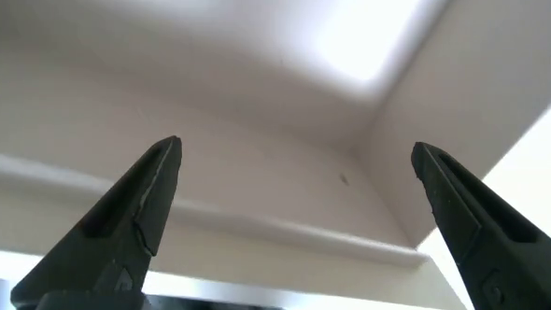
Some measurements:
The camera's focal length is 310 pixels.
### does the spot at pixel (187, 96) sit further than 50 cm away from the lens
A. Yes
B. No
B

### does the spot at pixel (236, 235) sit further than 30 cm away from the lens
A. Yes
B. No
B

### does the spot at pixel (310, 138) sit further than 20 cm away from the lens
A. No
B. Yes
B

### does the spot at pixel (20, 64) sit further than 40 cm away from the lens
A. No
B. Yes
A

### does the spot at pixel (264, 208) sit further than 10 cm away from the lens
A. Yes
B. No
A

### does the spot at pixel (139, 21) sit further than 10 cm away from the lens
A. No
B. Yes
B

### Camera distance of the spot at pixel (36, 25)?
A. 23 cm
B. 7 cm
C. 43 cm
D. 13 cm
A

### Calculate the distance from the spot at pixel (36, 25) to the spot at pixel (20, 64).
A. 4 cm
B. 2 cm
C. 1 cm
A

